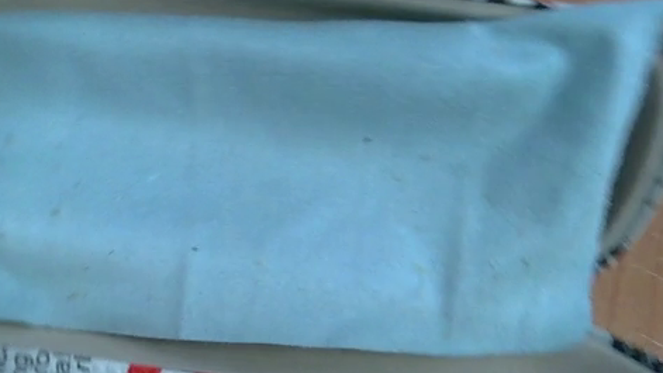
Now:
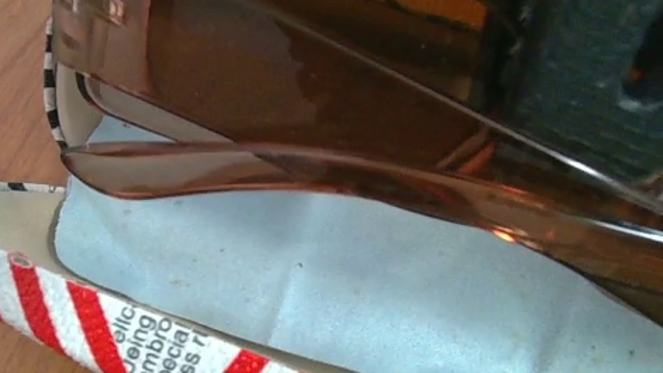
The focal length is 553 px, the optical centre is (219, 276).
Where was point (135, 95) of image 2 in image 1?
moved
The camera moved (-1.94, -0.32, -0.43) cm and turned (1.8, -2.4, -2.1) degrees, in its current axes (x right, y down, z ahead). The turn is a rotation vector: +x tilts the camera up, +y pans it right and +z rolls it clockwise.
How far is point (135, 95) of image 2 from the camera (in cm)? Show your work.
Match in image 1: it moved, so can't triangulate
Depth: about 7.5 cm
